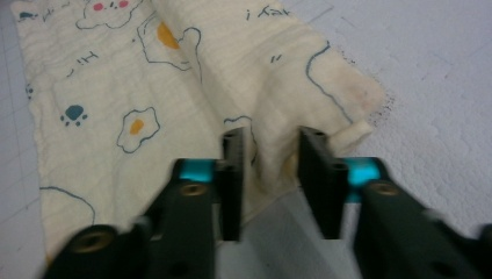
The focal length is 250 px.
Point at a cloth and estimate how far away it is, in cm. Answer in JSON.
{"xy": [156, 73], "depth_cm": 16.5}
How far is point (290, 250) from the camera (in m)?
0.103
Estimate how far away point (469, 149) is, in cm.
10.6
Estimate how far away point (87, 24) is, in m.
0.207
